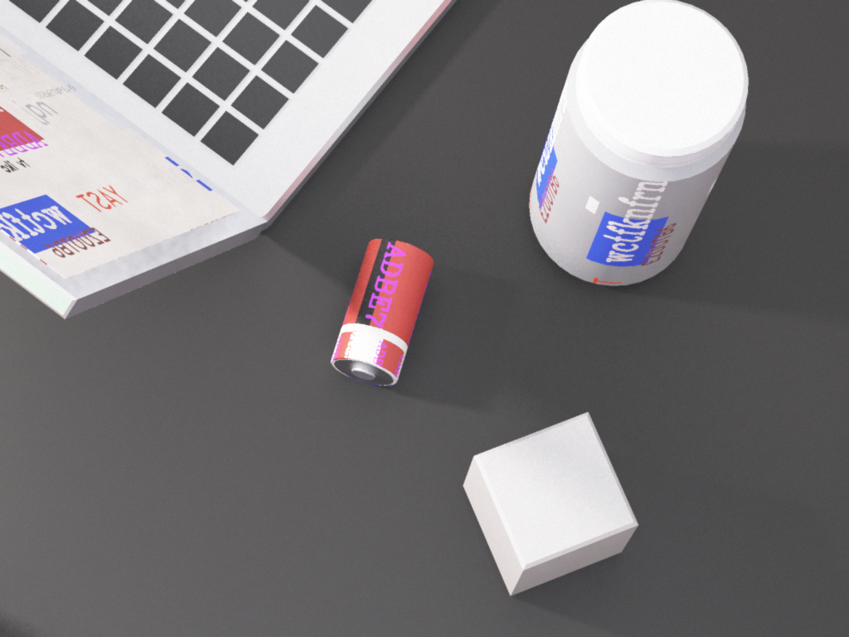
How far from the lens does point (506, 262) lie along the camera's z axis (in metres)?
1.118

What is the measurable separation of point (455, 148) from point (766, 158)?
12.3 centimetres

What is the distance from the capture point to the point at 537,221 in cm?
110.5

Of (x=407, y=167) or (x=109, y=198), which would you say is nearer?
(x=109, y=198)

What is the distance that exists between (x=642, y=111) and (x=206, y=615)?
25.0 centimetres

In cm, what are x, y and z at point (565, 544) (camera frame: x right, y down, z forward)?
(5.1, 8.1, 103.8)

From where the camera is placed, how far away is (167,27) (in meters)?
1.124

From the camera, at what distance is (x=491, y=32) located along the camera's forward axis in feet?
3.763

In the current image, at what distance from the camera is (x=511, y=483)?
1.043m

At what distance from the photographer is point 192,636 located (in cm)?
106.3

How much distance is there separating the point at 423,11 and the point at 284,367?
15.4 cm

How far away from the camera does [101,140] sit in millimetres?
1069

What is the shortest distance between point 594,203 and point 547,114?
0.107 m

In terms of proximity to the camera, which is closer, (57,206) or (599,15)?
(57,206)

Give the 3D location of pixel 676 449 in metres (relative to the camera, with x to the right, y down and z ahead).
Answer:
(0.096, 0.050, 1.100)

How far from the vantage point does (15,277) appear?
3.036ft

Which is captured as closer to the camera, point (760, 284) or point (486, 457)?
point (486, 457)

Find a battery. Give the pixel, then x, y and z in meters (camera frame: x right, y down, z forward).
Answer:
(382, 312), at (-0.016, -0.002, 1.080)
